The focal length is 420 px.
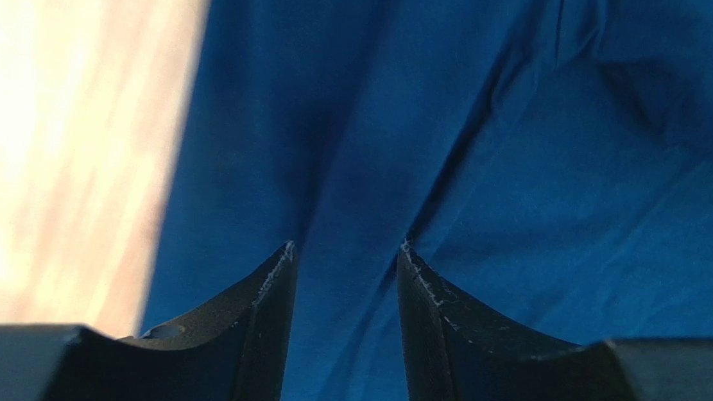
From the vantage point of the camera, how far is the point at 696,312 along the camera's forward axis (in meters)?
0.198

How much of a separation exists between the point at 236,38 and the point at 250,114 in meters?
0.026

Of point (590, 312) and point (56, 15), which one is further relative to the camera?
point (590, 312)

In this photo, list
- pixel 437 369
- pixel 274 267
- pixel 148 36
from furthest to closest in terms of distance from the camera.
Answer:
pixel 148 36
pixel 274 267
pixel 437 369

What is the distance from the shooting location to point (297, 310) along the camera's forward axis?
186 mm

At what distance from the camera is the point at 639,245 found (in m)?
0.181

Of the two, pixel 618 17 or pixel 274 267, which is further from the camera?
pixel 618 17

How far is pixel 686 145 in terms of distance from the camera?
161 millimetres

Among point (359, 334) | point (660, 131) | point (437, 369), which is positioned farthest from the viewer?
point (359, 334)

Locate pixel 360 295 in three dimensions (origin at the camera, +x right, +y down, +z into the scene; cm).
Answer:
(0.2, 4.2, 18.3)

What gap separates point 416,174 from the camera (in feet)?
0.518

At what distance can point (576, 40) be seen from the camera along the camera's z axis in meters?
0.141

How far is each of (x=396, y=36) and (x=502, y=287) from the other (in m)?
0.118

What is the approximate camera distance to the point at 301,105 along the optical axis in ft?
0.496

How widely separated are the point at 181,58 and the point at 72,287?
119 mm

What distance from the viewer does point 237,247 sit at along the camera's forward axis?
6.88 inches

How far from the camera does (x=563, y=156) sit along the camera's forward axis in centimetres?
16.1

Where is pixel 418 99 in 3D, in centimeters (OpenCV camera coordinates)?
(2.1, -3.6, 14.7)

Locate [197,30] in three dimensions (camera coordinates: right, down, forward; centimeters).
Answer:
(-5.3, -5.7, 13.7)

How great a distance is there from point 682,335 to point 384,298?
0.150 meters

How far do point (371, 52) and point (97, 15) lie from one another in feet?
0.301

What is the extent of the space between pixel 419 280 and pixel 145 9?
12.2 centimetres

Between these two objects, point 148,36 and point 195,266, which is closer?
point 148,36
